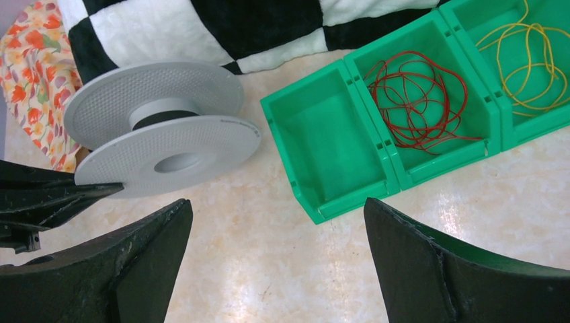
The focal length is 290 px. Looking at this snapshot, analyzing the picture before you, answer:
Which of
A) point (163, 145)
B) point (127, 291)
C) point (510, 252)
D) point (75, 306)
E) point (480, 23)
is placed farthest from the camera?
point (480, 23)

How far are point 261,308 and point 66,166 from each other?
0.459 m

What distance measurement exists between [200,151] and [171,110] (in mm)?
54

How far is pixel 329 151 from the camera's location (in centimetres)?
43.3

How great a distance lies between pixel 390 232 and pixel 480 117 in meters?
0.289

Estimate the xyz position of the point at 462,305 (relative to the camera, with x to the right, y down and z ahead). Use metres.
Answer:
(0.043, 0.034, 0.070)

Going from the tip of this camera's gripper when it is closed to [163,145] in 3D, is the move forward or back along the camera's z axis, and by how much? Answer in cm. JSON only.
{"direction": "forward", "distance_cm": 12.5}

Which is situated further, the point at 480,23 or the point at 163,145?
the point at 480,23

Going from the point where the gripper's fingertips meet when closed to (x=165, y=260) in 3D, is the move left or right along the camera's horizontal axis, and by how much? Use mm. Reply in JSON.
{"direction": "left", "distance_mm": 43}

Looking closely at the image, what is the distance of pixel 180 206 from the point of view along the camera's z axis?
0.131m

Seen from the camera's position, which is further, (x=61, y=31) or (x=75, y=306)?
(x=61, y=31)

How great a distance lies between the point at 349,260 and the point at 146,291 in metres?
0.347

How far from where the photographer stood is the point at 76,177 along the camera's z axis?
27.4 centimetres

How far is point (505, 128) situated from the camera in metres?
0.316

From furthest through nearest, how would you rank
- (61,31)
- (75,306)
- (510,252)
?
(61,31), (510,252), (75,306)

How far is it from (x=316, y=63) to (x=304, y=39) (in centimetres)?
4.5

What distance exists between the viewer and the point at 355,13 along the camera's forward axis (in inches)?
15.04

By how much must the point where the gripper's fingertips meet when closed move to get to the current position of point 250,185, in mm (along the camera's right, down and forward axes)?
(-52, 14, 318)

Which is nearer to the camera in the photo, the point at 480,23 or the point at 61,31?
the point at 480,23

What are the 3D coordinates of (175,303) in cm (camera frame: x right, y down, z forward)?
(-18.2, 23.2, 48.0)

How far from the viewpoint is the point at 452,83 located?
1.183 feet

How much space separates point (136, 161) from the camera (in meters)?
0.285

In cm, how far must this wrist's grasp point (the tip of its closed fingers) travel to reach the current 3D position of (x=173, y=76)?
20.4

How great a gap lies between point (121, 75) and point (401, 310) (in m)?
0.282

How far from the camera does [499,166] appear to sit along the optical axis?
14.34 inches

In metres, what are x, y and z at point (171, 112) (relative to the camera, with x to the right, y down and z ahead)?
(-0.122, -0.055, 0.311)

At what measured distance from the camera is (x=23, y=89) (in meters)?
0.660
